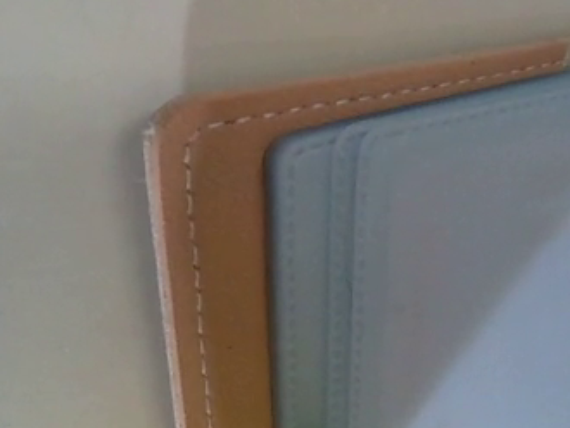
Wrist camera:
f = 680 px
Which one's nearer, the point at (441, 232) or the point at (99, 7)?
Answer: point at (99, 7)
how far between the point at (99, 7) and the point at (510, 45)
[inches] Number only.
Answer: 2.1
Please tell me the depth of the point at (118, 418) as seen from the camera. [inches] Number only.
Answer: 3.2
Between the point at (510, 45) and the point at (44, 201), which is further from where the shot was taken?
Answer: point at (510, 45)
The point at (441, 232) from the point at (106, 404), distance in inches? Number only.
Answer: 1.8
